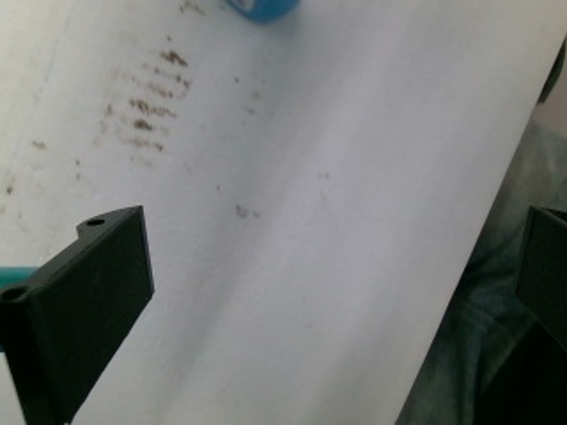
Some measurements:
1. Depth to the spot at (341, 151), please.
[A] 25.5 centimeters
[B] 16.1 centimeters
A
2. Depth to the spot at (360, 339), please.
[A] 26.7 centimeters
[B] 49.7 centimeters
A
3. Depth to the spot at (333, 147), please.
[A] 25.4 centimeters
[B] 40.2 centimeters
A
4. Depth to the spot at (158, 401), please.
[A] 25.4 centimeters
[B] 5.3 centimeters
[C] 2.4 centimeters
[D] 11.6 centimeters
A
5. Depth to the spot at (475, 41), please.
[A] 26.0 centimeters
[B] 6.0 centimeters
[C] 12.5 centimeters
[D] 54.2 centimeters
A
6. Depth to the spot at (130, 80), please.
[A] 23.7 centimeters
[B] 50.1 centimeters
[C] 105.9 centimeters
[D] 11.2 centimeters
A
